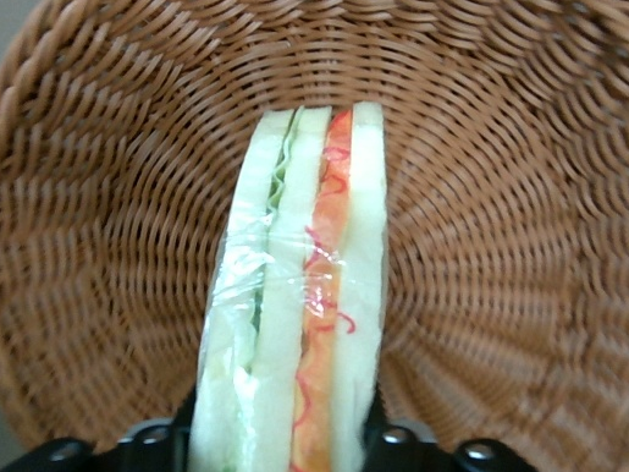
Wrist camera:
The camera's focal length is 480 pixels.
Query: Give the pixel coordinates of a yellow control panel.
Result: No yellow control panel in this image
Query: Find the distance between the point at column 343, row 151 and the camera. Measure in millimeters. A rough figure will do. Leave out the unit.
Result: 163
Query: Of the point at column 408, row 159 and the sandwich at pixel column 298, row 311, which is a longer way from the camera?
Result: point at column 408, row 159
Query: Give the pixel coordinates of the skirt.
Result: Not in the image
Query: what is distance between the point at column 436, row 246 and the point at column 465, row 294
Measure in millimeters. A rough figure will do. Leave out the unit.
Result: 27
